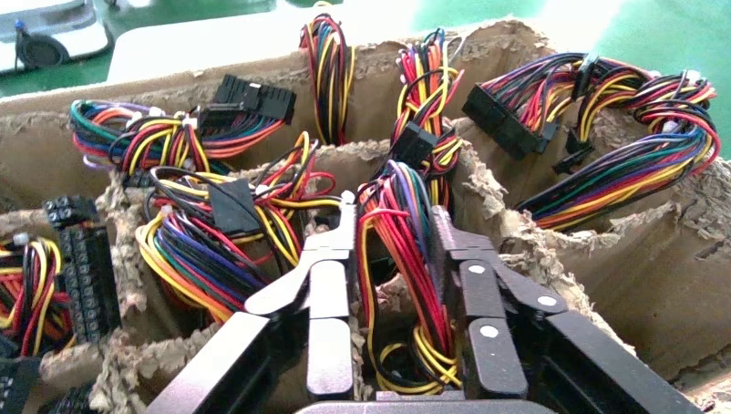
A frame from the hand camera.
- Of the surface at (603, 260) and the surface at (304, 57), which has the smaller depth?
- The surface at (603, 260) is nearer.
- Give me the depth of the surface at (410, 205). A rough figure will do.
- About 0.15m.
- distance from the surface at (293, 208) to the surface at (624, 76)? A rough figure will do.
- Around 0.19m.
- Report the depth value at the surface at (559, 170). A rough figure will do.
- I'd estimate 0.23m.
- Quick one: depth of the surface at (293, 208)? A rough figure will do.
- Maybe 0.20m.
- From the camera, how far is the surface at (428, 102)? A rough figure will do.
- Its depth is about 0.21m.
